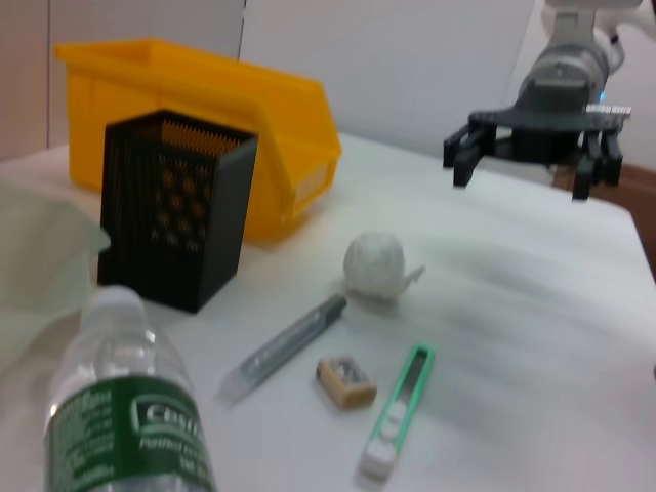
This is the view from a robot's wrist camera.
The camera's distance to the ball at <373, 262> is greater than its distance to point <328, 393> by 94 millimetres.
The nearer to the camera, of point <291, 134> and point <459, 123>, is point <291, 134>.
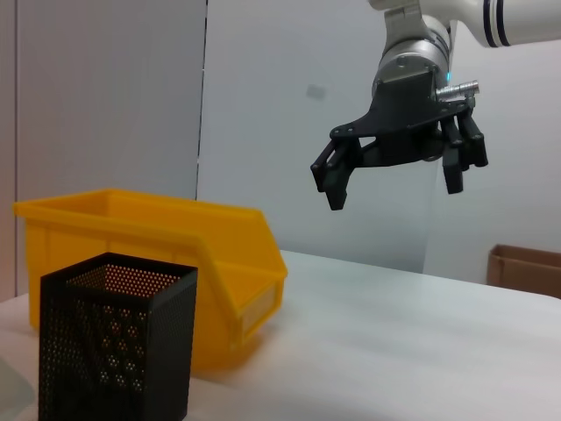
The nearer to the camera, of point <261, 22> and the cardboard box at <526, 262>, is point <261, 22>.
